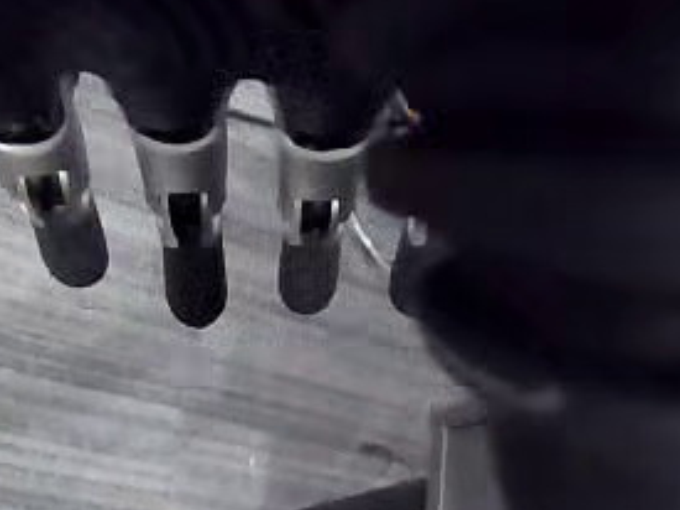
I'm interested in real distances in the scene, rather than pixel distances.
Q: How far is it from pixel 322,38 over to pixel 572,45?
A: 30 millimeters.
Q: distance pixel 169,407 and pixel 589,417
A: 588 millimeters.
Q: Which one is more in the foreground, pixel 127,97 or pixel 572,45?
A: Pixel 572,45.
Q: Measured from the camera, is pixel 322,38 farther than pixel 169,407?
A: No.
